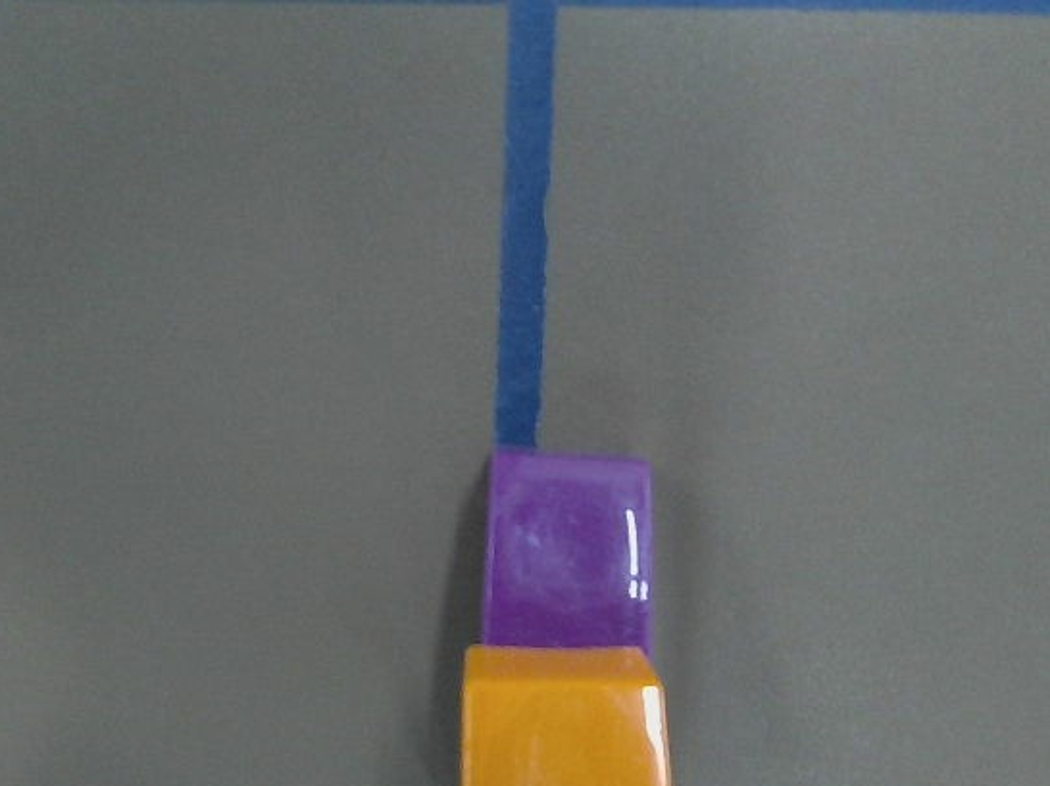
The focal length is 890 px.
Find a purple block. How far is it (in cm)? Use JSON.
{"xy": [568, 558], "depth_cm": 16.9}
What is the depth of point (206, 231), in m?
0.188
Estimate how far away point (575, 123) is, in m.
0.184
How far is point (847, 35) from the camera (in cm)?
18.1
